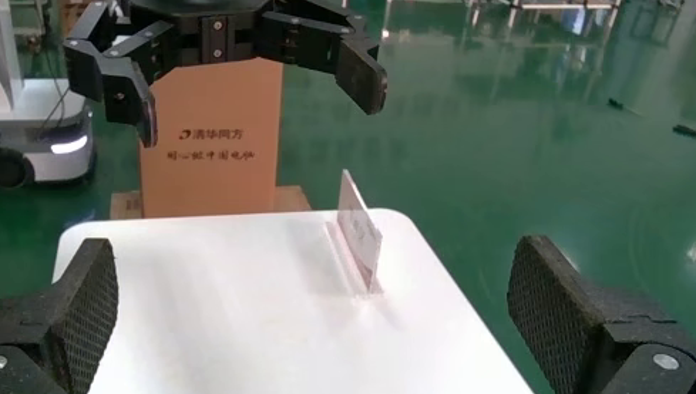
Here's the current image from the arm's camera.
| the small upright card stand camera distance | 0.92 m |
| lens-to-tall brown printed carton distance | 1.85 m |
